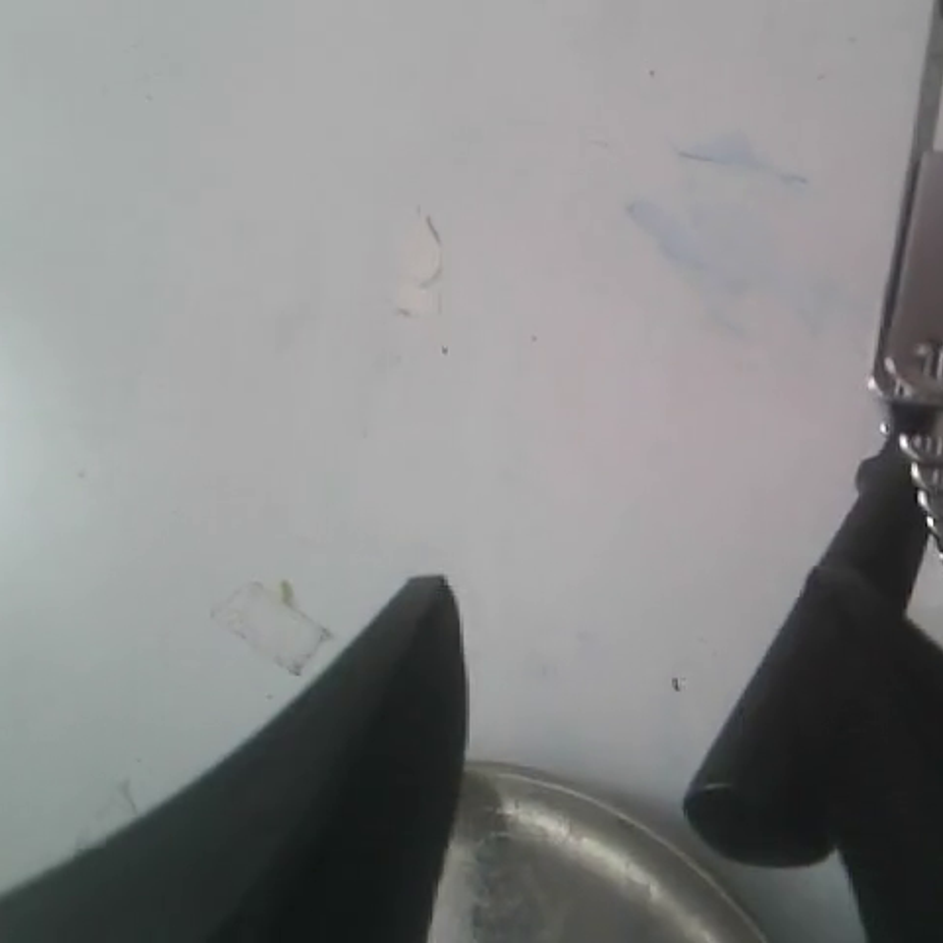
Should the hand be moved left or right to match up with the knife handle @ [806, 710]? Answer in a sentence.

For the knife handle @ [806, 710], it's right.

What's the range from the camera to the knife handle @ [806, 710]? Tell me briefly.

Depth: 98mm.

